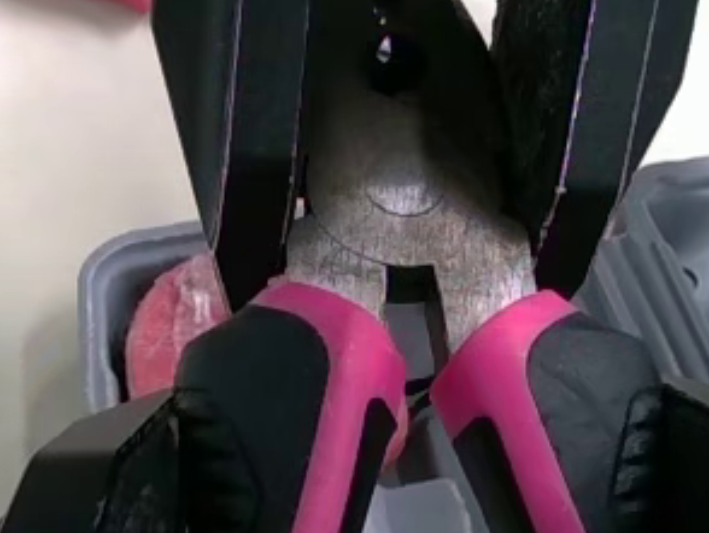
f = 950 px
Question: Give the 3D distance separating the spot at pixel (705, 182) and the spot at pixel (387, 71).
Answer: Somewhere around 14.4 cm.

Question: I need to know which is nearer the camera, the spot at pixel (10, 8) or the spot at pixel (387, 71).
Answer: The spot at pixel (387, 71), by the look of it.

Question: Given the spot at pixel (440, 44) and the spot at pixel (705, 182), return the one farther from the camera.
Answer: I think the spot at pixel (705, 182).

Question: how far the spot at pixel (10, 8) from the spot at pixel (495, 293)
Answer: ~23.6 cm

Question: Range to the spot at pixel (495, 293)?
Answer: I'd estimate 9.6 cm.

